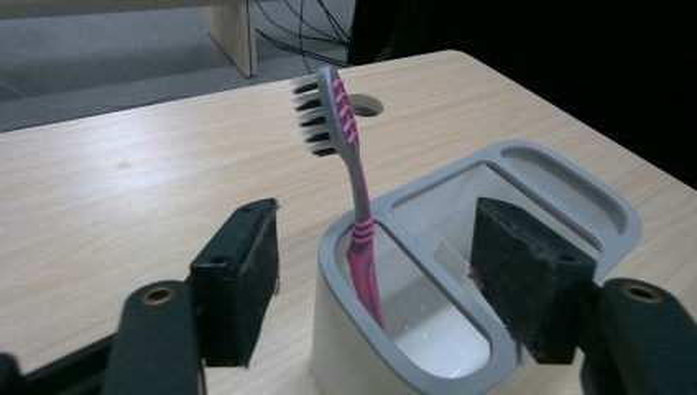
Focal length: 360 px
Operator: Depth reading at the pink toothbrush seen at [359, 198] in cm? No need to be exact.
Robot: Approximately 13 cm.
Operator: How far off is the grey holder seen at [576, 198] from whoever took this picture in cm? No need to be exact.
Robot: I'd say 19 cm.
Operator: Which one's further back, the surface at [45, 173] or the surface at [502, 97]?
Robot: That would be the surface at [502, 97].
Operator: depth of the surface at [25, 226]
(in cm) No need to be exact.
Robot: The camera is 25 cm from the surface at [25, 226].
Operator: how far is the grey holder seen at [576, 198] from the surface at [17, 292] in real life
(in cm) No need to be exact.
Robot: Around 33 cm, point to point.
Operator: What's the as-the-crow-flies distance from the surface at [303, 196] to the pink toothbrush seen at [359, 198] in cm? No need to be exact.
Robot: ~18 cm
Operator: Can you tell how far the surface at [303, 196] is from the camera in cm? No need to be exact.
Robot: The camera is 30 cm from the surface at [303, 196].
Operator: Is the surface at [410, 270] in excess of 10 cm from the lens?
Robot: Yes.
